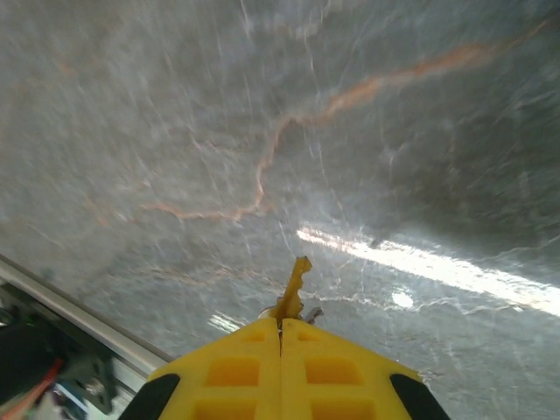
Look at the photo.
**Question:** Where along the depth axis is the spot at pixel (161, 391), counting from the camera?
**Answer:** About 58 mm.

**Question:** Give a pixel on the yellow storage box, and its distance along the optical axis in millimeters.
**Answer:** I'd need a view that shows the yellow storage box, and this one doesn't.

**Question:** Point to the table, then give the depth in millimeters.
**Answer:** (175, 131), 178 mm

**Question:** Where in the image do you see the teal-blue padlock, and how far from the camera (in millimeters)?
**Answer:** I can't spot any teal-blue padlock.

